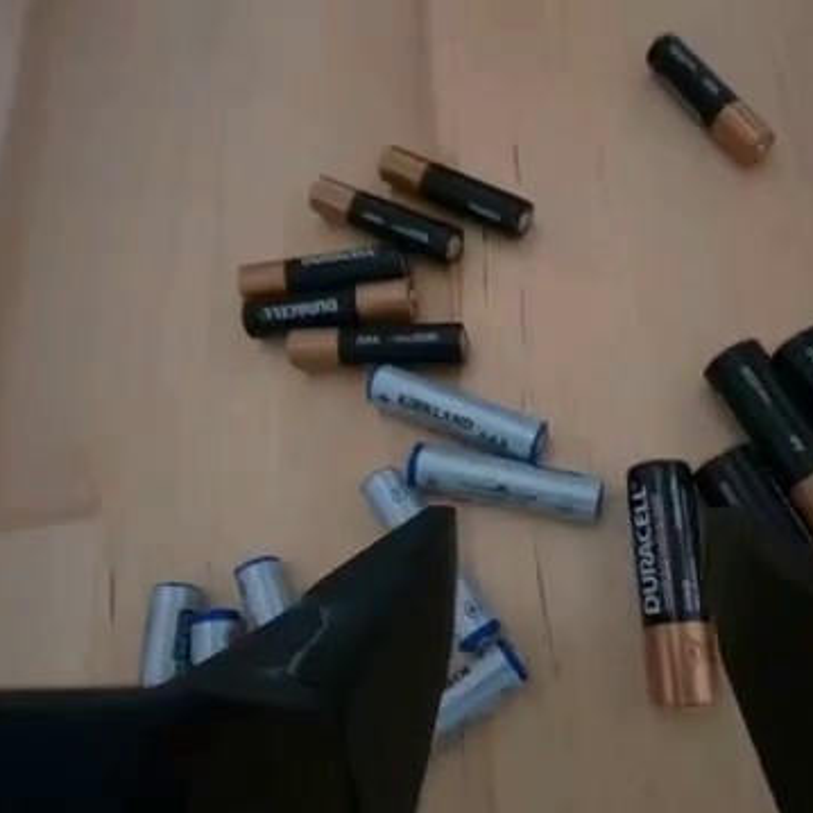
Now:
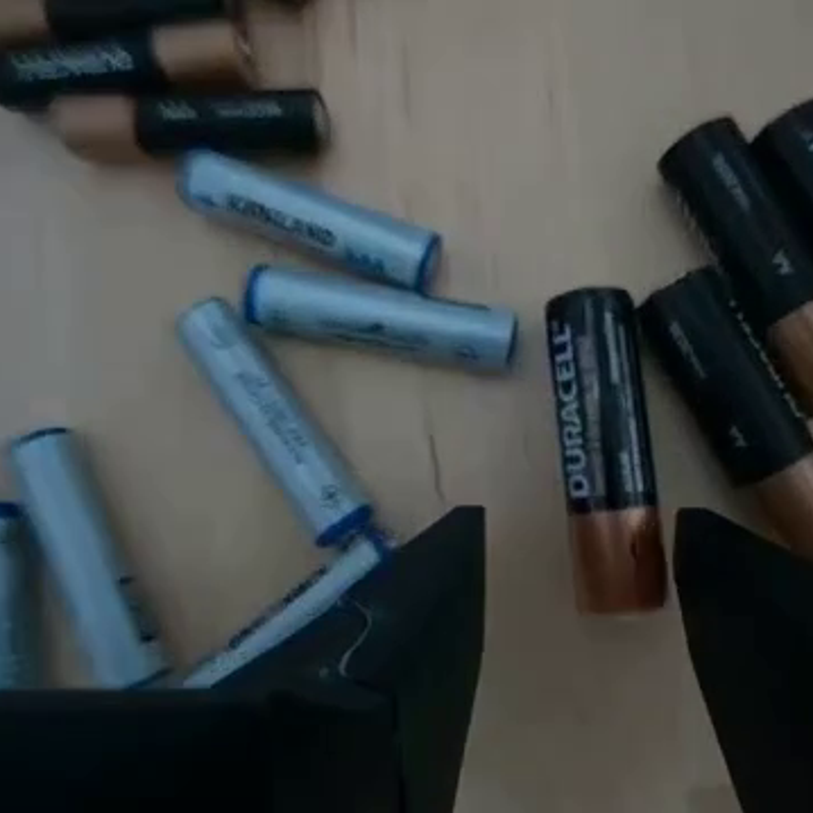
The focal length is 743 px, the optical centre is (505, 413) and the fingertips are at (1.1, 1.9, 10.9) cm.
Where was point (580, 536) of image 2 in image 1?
[653, 644]
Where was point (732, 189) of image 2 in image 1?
[758, 389]
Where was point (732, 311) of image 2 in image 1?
[766, 476]
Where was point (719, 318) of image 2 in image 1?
[756, 481]
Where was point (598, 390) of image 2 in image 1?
[667, 534]
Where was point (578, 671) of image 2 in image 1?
[653, 757]
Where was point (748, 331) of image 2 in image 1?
[779, 491]
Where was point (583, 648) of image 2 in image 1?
[655, 740]
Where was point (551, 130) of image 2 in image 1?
[625, 348]
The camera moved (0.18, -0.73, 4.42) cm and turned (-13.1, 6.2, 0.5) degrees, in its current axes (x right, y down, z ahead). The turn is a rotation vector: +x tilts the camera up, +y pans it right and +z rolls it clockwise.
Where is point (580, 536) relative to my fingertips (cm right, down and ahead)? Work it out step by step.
Match in image 1: (653, 644)
Lens distortion: small
Corrected for the turn = (653, 644) rotated by (13.1, -6.2, -0.5) degrees = (567, 464)
Shift in y = 464 - 536 = -72 px
Pixels from centre = 464 - 413 = 51 px
Depth = (focal length · move down - pixels from centre · move ahead) / shift = (743 · (-0.73) - 51 · 4.42) / (-72) = (-542.39 - 225.42) / (-72) = -767.81 / (-72) = 10.7 cm
Right of the camera = (x - centre x) · depth / focal length = (580 - 505) · 10.7 / 743 = 1.1 cm
Down from the camera = (y - centre y) · depth / focal length = (536 - 413) · 10.7 / 743 = 1.8 cm
Offset = (right, down, depth) - fingertips = (1.1, 1.8, 10.7) - (1.1, 1.9, 10.9) = (0.0, -0.1, -0.2) cm
Would closing now pinch that exact spot? yes
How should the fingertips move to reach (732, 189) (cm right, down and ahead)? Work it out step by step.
Match in image 1: (758, 389)
Lens distortion: small
Corrected for the turn = (758, 389) rotated by (13.1, -6.2, -0.5) degrees = (677, 216)
Shift in x = 677 - 732 = -55 px
Pixels from centre = 677 - 505 = 172 px
Depth = (focal length · move right - pixels from centre · move ahead) / shift = (743 · 0.18 - 172 · 4.42) / (-55) = (133.74 - 760.24) / (-55) = -626.5 / (-55) = 11.4 cm
Right of the camera = (x - centre x) · depth / focal length = (732 - 505) · 11.4 / 743 = 3.5 cm
Down from the camera = (y - centre y) · depth / focal length = (189 - 413) · 11.4 / 743 = -3.4 cm
Offset = (right, down, depth) - fingertips = (3.5, -3.4, 11.4) - (1.1, 1.9, 10.9) = (2.4, -5.3, 0.5) cm
Would closing now pinch that exact spot? no
